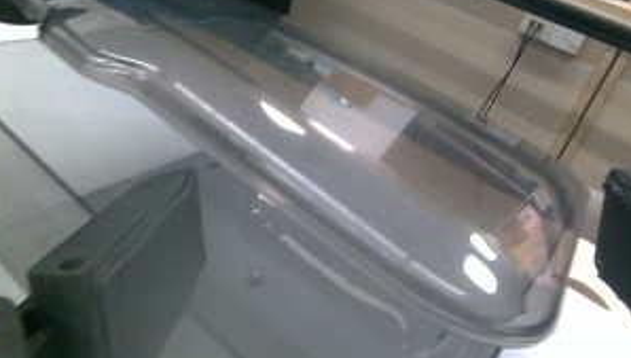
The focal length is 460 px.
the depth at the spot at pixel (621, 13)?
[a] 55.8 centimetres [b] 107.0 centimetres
[b] 107.0 centimetres
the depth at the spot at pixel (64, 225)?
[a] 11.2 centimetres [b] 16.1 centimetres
[b] 16.1 centimetres
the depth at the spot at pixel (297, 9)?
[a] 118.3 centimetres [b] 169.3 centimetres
[b] 169.3 centimetres
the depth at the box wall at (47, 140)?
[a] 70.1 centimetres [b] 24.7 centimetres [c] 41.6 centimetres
[b] 24.7 centimetres
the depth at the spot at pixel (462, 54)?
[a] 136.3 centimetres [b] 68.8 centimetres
[a] 136.3 centimetres
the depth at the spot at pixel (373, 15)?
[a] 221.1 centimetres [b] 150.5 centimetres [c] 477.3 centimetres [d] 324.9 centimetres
[b] 150.5 centimetres
